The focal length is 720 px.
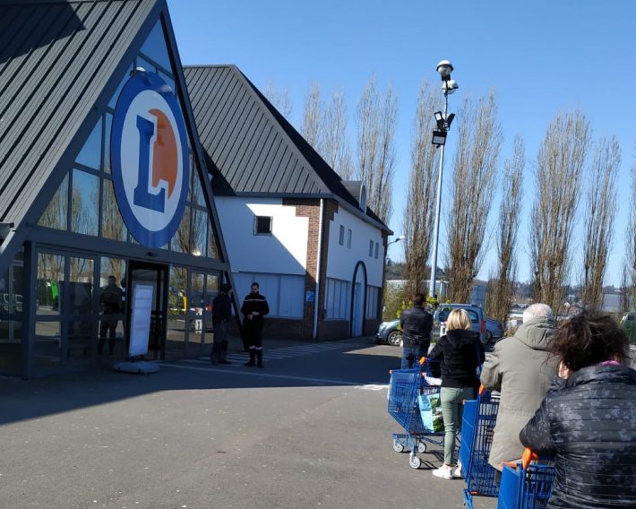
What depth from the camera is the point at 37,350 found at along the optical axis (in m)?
12.0

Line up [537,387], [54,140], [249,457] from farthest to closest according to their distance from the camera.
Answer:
[54,140] > [249,457] > [537,387]

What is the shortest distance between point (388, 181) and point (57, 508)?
37.3 meters

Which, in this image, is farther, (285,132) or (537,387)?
(285,132)

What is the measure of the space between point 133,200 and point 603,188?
3368 centimetres

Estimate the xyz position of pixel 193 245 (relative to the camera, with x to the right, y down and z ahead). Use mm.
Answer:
(-3053, -230, 17544)

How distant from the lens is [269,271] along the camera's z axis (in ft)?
91.5

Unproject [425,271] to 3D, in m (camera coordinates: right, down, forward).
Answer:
(5.75, 0.88, 38.44)

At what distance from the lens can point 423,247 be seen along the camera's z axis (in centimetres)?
3820

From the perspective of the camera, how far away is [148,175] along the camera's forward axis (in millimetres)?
15362

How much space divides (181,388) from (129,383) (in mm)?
1052

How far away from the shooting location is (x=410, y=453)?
8.06 metres

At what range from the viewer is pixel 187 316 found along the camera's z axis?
676 inches

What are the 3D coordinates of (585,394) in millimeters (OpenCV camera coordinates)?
(1116, 585, 3013)

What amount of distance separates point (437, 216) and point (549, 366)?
15321 millimetres

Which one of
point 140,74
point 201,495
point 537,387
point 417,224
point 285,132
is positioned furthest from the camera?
point 417,224

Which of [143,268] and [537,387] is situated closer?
[537,387]

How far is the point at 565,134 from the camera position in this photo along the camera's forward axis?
4108 cm

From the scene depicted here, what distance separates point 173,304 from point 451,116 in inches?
338

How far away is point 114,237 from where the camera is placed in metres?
14.2

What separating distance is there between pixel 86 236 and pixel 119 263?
1.43m

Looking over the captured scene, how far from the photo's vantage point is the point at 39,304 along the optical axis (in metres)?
12.0

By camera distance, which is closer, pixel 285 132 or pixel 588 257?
pixel 285 132
